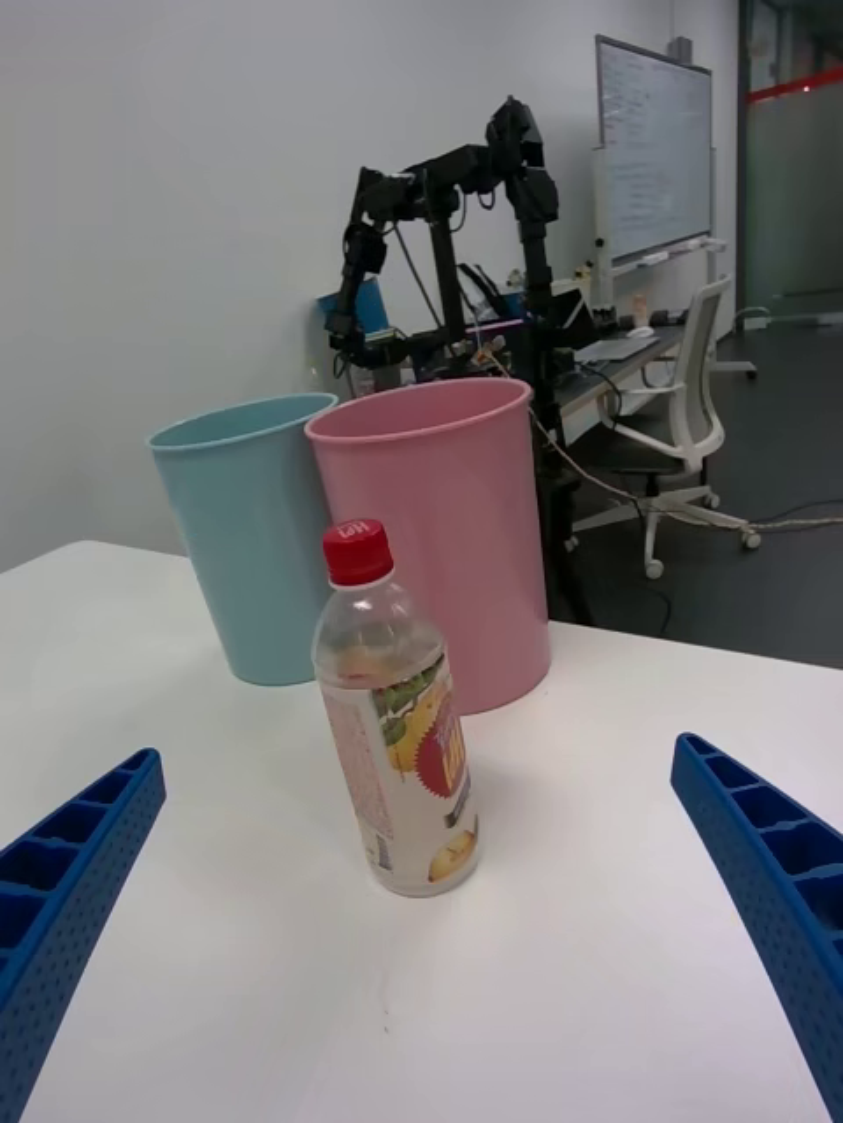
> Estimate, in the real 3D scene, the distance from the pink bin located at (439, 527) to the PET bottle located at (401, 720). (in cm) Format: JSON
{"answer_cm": 15.6}
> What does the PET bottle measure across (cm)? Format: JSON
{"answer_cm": 6.4}
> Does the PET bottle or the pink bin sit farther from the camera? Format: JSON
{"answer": "pink bin"}
